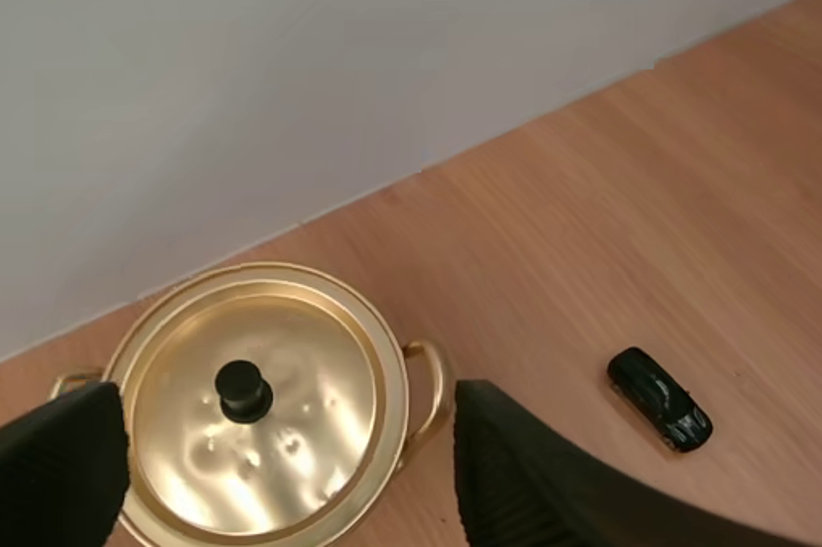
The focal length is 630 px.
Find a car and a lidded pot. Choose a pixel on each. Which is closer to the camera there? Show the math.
Car: pixel (662, 400), depth ≈ 37.5 cm
Lidded pot: pixel (314, 525), depth ≈ 30.2 cm
Comparison: 30.2 < 37.5
Answer: lidded pot
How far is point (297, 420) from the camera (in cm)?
32.8
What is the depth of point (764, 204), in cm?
46.9
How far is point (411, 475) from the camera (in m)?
0.381
